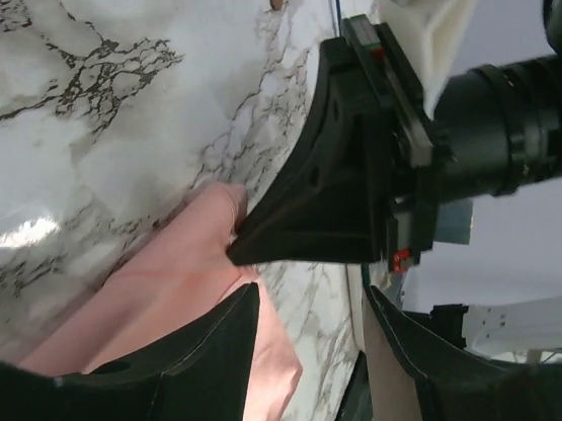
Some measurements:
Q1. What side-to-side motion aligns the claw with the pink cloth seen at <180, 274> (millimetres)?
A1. From here, 59 mm to the left.

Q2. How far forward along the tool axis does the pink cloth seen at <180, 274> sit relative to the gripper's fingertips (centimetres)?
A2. Close to 2.1 cm.

